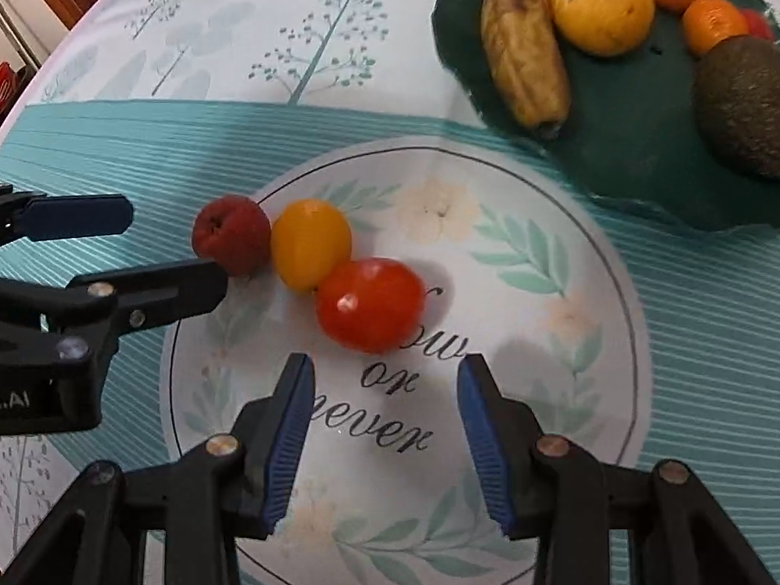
> Looking at the red tomato at (370, 301), how wide is it? Reply in plain English.
The span of the red tomato at (370, 301) from edge to edge is 3.6 centimeters.
> If I'm looking through this camera, how far away is the red tomato at (370, 301)? Reply in plain English.
In this image, the depth of the red tomato at (370, 301) is roughly 13.5 centimeters.
> Could you estimate how far the dark green plate is from the camera? Reply in plain English.
The z-distance from the camera to the dark green plate is 15.9 centimeters.
